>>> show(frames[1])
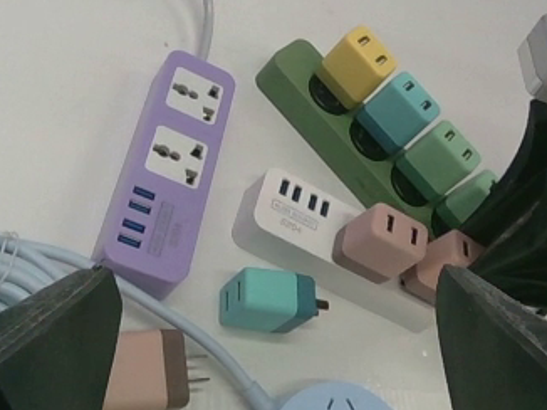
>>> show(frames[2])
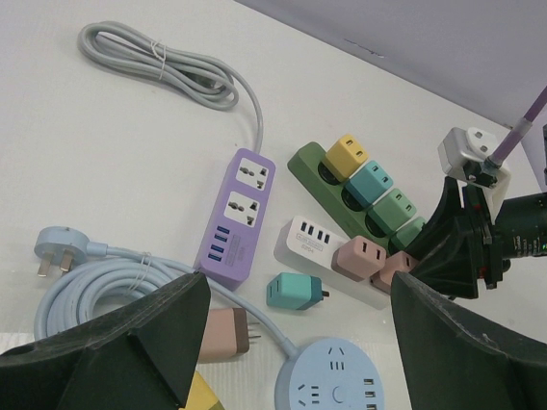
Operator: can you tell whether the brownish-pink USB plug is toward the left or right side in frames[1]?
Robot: right
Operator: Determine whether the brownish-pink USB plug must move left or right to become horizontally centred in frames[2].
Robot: left
